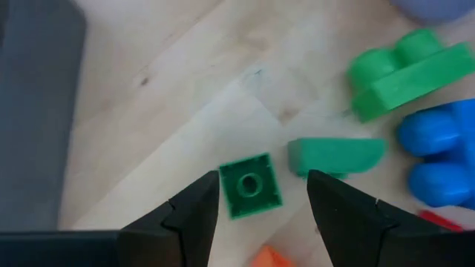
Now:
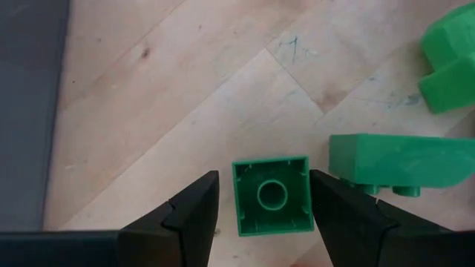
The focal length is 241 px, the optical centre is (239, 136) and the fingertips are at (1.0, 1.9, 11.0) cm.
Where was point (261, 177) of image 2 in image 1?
[240, 172]
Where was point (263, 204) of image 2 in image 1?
[242, 193]
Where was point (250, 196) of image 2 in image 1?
[232, 188]
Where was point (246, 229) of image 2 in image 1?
[234, 214]
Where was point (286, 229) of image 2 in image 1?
[261, 211]
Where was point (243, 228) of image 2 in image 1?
[232, 214]
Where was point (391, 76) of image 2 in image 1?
[330, 96]
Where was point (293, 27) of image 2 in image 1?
[258, 61]
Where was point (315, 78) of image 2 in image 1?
[274, 100]
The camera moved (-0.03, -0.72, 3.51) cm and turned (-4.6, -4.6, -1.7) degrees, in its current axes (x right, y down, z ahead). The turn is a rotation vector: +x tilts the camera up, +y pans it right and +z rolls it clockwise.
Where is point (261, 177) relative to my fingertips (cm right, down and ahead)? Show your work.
Match in image 1: (240, 172)
Lens distortion: small
With the camera's turn undone = (240, 172) rotated by (4.6, 4.6, 1.7) degrees = (259, 153)
Parallax in y = 153 - 177 = -24 px
Pixels from centre = 153 - 136 = 17 px
Depth = (focal length × move down - pixels from centre × move ahead) / parallax = (241 × (-0.72) - 17 × 3.51) / (-24) = (-173.52 - 59.67) / (-24) = -233.19 / (-24) = 9.7 cm
Right of the camera = (x - centre x) × depth / focal length = (261 - 239) × 9.7 / 241 = 0.9 cm
Down from the camera = (y - centre y) × depth / focal length = (177 - 136) × 9.7 / 241 = 1.7 cm
From the fingertips = (right, down, depth) - fingertips = (0.9, 1.7, 9.7) - (1.0, 1.9, 11.0) = (-0.1, -0.2, -1.3) cm
Is that point where the fingertips would close? yes
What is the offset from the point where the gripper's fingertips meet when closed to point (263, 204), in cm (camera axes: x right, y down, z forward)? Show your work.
Match in image 1: (242, 193)
Lens distortion: small
With the camera's turn undone = (242, 193) rotated by (4.6, 4.6, 1.7) degrees = (260, 173)
Parallax in y = 173 - 204 = -31 px
Pixels from centre = 173 - 136 = 37 px
Depth = (focal length × move down - pixels from centre × move ahead) / parallax = (241 × (-0.72) - 37 × 3.51) / (-31) = (-173.52 - 129.87) / (-31) = -303.39 / (-31) = 9.8 cm
Right of the camera = (x - centre x) × depth / focal length = (263 - 239) × 9.8 / 241 = 1.0 cm
Down from the camera = (y - centre y) × depth / focal length = (204 - 136) × 9.8 / 241 = 2.8 cm
From the fingertips = (right, down, depth) - fingertips = (1.0, 2.8, 9.8) - (1.0, 1.9, 11.0) = (0.0, 0.9, -1.2) cm
Is that point where the fingertips would close? yes
